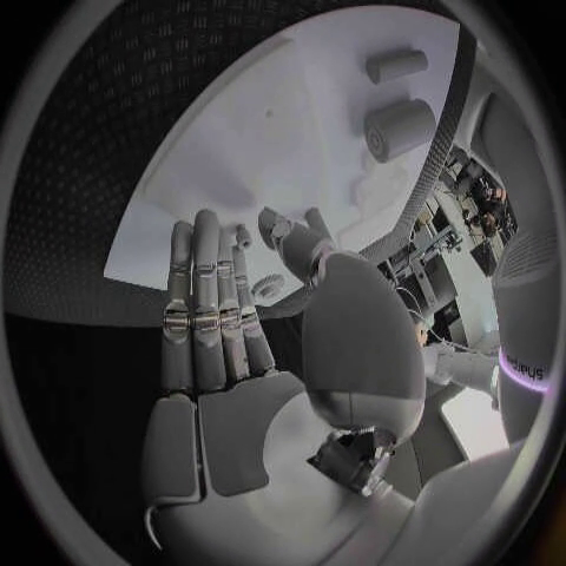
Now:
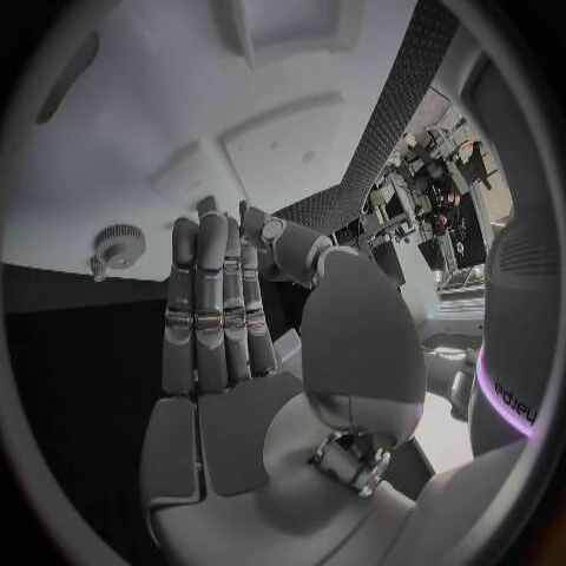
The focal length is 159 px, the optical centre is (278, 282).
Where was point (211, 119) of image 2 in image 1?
[326, 198]
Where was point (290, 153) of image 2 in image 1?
[366, 210]
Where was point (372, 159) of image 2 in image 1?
[418, 194]
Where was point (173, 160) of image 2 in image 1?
[297, 224]
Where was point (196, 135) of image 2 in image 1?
[315, 208]
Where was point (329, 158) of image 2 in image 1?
[389, 205]
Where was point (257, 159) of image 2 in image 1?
[345, 217]
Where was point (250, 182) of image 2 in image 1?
[338, 232]
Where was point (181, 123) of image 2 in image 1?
[309, 202]
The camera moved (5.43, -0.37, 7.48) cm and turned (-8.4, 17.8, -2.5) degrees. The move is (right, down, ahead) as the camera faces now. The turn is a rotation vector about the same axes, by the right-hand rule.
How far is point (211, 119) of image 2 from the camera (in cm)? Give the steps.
In image 1: (326, 198)
Lens distortion: too large to triangulate
Estimated depth ≈ 8.5 cm
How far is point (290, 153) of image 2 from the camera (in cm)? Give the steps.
In image 1: (366, 210)
Lens distortion: too large to triangulate
Estimated depth ≈ 15.1 cm
